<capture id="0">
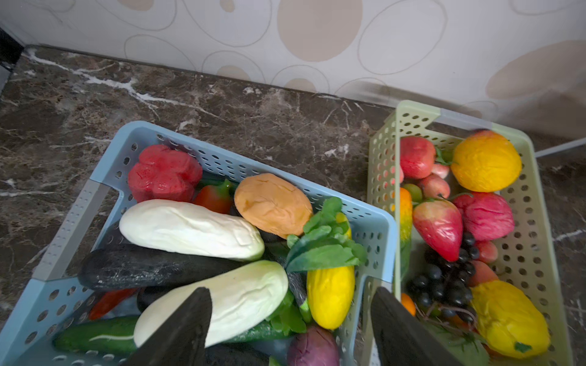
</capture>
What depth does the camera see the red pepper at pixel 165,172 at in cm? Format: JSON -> {"value_cm": 19.1}
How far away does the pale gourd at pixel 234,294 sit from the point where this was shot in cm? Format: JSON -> {"value_cm": 17.9}
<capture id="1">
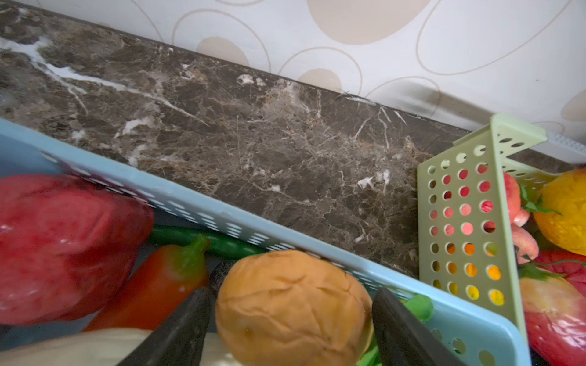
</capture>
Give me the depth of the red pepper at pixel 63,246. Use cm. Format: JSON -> {"value_cm": 7.6}
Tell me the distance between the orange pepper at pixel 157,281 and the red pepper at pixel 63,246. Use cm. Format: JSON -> {"value_cm": 4.9}
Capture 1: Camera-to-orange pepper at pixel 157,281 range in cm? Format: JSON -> {"value_cm": 11.4}
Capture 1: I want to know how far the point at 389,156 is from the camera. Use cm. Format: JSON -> {"value_cm": 23.2}
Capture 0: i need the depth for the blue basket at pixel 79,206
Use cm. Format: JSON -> {"value_cm": 17.5}
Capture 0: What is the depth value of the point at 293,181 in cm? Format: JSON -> {"value_cm": 21.8}
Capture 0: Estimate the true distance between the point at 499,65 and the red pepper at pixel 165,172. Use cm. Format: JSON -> {"value_cm": 46.0}
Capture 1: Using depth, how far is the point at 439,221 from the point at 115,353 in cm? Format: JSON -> {"value_cm": 23.5}
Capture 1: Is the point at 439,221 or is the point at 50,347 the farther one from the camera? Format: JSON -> {"value": "point at 439,221"}
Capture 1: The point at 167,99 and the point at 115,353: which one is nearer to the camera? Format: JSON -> {"value": "point at 115,353"}
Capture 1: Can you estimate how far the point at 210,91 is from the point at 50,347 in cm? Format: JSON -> {"value_cm": 18.6}
